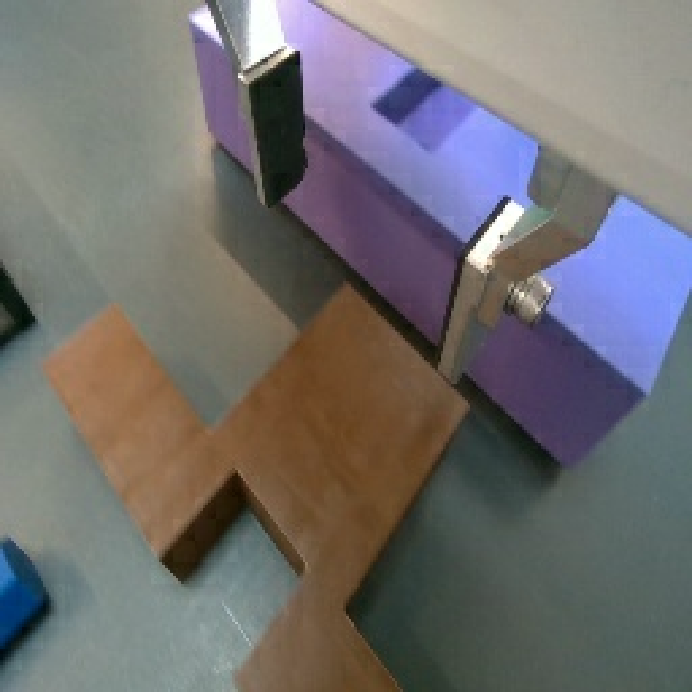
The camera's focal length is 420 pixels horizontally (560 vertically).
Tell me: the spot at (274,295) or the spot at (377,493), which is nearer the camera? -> The spot at (377,493).
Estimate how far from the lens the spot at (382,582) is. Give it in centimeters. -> 15.4 centimetres.
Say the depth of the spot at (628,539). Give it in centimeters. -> 16.6 centimetres.
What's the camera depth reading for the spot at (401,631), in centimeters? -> 14.8 centimetres.
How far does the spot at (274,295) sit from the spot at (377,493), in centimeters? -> 9.8 centimetres.
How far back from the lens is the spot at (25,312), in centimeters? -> 18.7 centimetres.
